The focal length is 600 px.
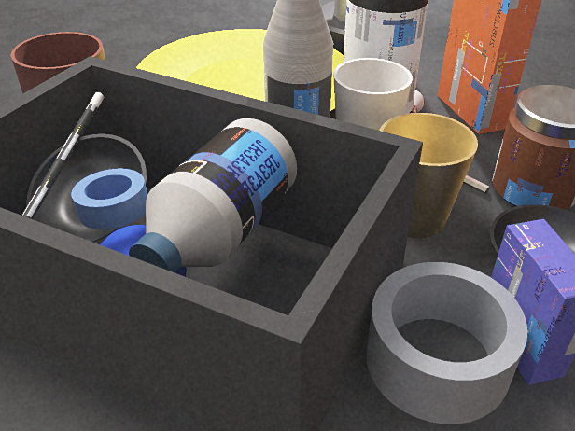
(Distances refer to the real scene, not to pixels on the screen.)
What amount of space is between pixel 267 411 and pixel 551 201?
33.9cm

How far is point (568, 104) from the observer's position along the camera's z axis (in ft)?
1.690

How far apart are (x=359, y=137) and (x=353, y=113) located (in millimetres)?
98

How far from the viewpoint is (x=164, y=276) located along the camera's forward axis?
0.324 meters

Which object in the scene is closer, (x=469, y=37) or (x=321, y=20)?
(x=321, y=20)

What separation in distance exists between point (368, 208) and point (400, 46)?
247 millimetres

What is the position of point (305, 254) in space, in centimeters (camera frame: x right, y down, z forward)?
(1.5, 3.3, 50.6)

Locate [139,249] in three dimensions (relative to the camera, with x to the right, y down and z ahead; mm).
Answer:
(-90, 21, 372)

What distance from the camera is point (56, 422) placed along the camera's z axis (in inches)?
15.44

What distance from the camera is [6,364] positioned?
0.427 m

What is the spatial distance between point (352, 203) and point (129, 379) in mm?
207

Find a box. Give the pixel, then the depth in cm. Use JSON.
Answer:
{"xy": [490, 32], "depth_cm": 59.9}

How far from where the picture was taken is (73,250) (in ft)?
1.115

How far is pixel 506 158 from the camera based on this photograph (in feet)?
1.778

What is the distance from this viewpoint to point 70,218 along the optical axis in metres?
0.470

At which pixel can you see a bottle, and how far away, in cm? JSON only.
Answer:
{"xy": [299, 34], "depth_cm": 48.2}

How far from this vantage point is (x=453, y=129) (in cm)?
51.5
